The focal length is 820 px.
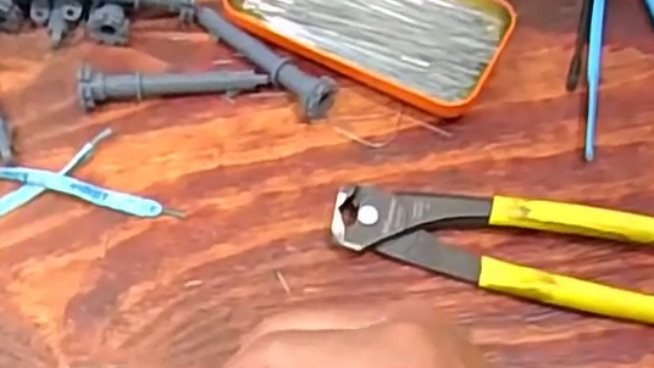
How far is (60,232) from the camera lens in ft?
1.296

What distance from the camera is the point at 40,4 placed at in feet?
1.472

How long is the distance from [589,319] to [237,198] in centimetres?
17.6

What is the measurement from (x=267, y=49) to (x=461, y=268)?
154 millimetres

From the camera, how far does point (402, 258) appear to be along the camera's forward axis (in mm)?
387

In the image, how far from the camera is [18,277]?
1.266 ft

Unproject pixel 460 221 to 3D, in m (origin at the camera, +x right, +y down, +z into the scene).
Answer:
(0.063, 0.017, 0.387)

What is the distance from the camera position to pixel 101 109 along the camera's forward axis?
42.9cm

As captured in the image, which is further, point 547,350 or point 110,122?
point 110,122

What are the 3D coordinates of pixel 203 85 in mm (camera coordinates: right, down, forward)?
(-65, -51, 432)

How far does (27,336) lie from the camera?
37.2 centimetres

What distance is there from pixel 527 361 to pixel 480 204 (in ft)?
0.244

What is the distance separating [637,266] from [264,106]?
0.200m

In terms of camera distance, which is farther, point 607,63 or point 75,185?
point 607,63

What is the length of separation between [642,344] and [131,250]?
0.240 meters

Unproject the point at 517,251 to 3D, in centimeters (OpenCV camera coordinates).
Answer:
(9.1, 3.2, 39.2)

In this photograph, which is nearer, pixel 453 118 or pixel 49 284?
pixel 49 284

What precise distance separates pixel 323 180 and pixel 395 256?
0.179 feet

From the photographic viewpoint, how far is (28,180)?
0.402 meters

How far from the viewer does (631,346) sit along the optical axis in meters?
0.373

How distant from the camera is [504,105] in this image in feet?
1.414
